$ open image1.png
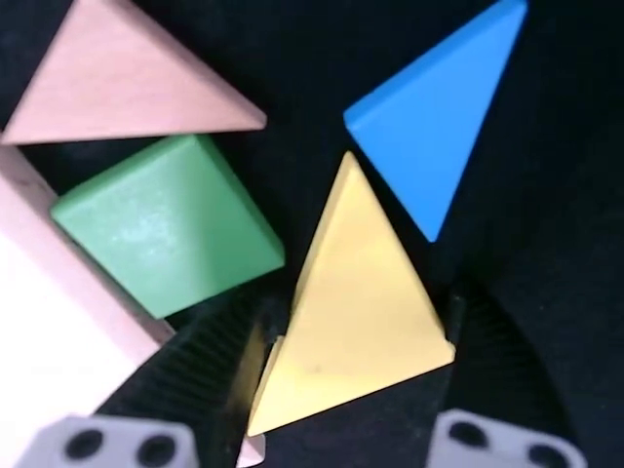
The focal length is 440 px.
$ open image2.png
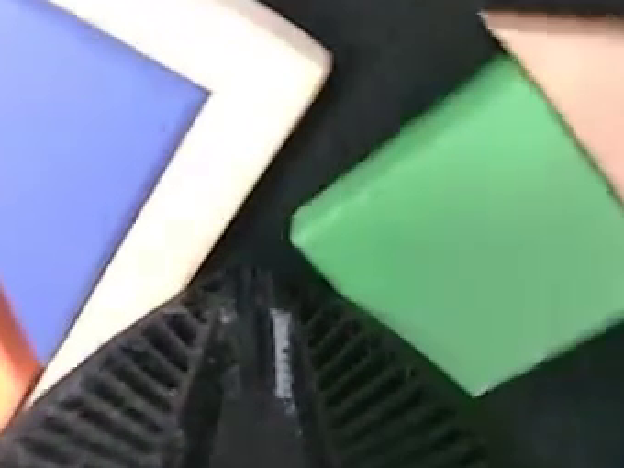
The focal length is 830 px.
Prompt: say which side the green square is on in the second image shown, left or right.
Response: right

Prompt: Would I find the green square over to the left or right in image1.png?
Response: left

